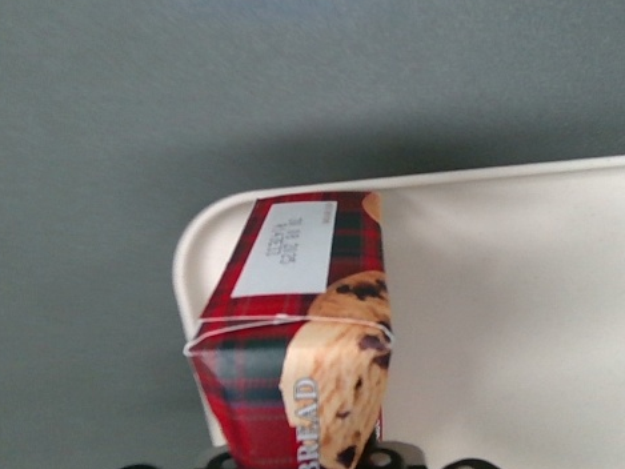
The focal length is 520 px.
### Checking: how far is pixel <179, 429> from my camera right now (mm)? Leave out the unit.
239

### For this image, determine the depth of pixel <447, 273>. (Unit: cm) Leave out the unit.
19.4

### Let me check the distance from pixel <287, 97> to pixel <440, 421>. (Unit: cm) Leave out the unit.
14.6

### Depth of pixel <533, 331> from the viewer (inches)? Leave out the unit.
7.8

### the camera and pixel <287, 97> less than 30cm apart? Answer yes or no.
Yes.

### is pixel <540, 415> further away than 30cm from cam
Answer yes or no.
No.

